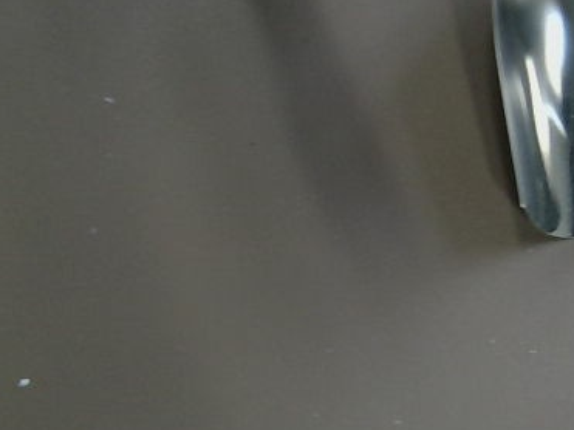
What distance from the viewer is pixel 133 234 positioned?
0.320m

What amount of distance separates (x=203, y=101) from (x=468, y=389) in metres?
0.173

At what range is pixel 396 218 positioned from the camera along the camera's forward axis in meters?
0.314

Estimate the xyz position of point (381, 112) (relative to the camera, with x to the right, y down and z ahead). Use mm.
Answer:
(42, -46, 318)

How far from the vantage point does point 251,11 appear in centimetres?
32.5

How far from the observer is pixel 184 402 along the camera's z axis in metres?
0.313

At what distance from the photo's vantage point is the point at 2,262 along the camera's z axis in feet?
1.055

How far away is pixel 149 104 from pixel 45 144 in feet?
0.158

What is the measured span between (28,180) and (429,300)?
183 mm

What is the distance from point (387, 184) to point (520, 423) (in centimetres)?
12.1

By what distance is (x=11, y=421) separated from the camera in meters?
0.316

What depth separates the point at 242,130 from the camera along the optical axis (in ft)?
1.052

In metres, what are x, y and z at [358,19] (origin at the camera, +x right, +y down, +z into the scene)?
(0.032, -0.087, 0.322)

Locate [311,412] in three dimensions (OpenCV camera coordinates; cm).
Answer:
(1.1, 8.6, 31.0)

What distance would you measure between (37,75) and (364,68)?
143 millimetres

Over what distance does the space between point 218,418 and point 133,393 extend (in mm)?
38

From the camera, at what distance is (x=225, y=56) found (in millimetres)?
324

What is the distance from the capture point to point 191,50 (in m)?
0.325
